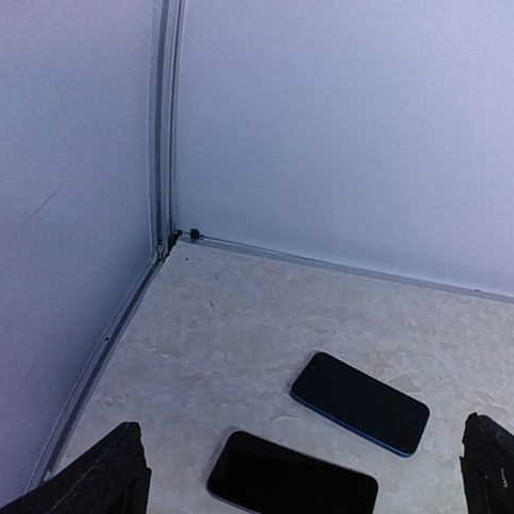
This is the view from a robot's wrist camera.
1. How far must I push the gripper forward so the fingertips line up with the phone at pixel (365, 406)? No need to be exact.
Roughly 20 centimetres
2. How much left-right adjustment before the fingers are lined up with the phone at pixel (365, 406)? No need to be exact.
Right: 7 centimetres
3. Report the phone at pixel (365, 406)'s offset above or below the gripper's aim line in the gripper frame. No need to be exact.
Down: 22 centimetres
